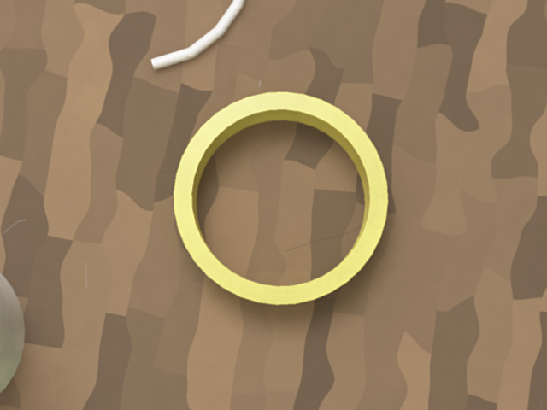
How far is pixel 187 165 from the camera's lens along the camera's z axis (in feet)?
1.371

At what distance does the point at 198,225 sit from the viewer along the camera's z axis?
43.7 centimetres

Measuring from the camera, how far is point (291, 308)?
1.428ft

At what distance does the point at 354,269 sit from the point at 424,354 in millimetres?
54

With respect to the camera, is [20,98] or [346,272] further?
[20,98]

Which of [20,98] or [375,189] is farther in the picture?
[20,98]

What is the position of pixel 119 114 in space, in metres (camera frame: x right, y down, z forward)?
(-0.070, -0.041, 0.445)

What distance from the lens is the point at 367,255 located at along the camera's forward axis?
0.414 meters

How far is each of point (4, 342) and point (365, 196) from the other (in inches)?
6.55

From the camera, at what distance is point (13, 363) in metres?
0.423

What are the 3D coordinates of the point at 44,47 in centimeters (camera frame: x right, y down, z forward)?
(-10.5, -7.2, 44.8)

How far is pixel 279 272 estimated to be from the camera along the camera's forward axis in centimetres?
43.7

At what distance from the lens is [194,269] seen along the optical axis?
43.7cm

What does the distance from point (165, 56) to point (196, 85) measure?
0.019 m

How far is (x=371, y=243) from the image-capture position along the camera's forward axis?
414mm

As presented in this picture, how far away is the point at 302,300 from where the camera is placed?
1.351ft

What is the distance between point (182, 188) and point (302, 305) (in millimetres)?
76

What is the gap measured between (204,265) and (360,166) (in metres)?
0.081

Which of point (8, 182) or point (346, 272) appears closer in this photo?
point (346, 272)

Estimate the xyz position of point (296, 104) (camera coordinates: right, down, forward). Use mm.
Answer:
(10, -43, 421)

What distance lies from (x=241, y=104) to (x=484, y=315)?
14.2 cm
